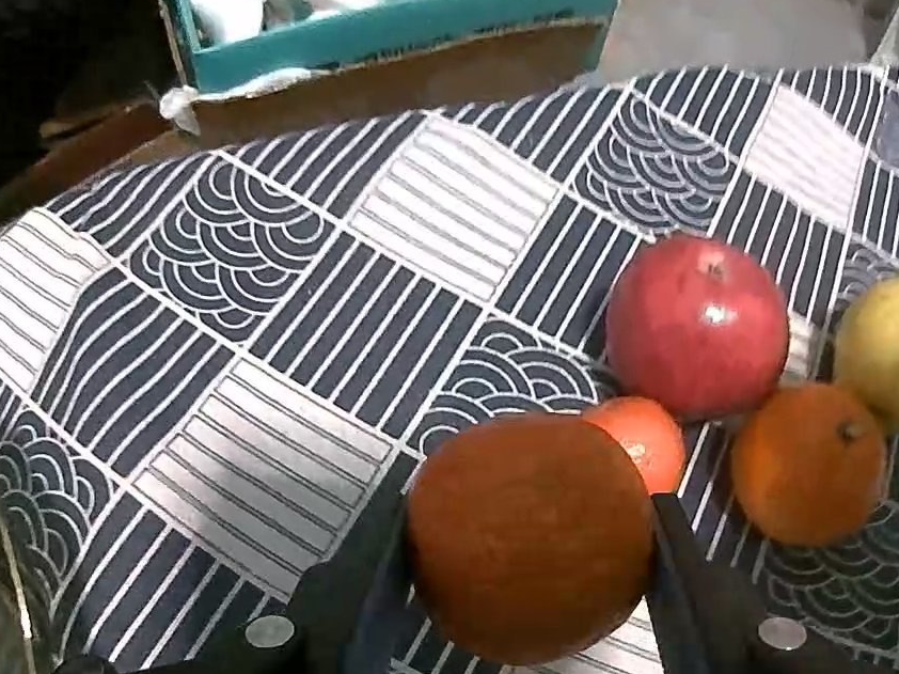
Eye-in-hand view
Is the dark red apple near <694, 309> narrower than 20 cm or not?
Yes.
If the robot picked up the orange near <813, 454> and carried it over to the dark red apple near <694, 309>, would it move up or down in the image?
up
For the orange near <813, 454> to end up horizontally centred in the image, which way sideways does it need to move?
left
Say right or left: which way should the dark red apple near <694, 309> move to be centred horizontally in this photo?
left
